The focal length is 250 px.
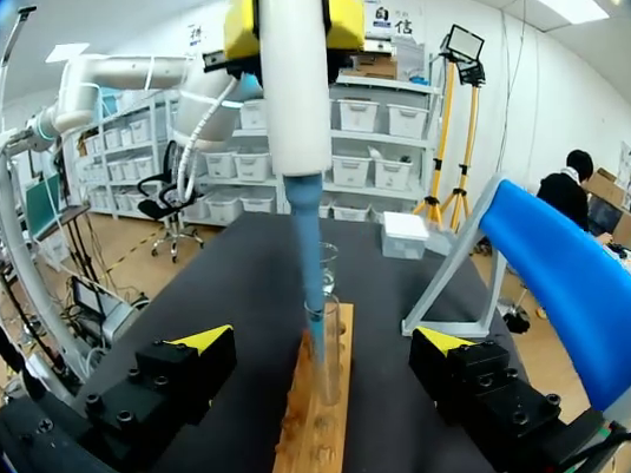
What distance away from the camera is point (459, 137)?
74.99 inches

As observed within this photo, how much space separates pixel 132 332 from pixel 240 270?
26.7 centimetres

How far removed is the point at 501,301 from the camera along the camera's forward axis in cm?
141.7

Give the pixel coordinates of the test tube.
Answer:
[330,349]

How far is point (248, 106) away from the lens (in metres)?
1.716

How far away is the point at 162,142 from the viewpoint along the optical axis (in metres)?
2.108

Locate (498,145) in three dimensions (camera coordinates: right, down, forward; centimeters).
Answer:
(178.5, -91.3, 184.2)

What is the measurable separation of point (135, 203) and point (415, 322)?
3.172 m

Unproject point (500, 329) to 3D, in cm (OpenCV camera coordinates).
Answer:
(34.3, 17.2, 34.4)

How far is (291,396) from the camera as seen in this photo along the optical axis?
24.2 cm

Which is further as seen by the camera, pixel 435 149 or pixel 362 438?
pixel 435 149

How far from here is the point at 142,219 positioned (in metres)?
2.599

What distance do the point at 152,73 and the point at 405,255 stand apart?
0.789 metres

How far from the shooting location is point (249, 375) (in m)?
0.297

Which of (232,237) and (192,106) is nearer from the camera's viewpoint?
(192,106)

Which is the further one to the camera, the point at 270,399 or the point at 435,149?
the point at 435,149

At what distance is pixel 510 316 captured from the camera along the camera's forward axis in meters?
1.260

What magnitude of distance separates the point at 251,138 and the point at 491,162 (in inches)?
92.23
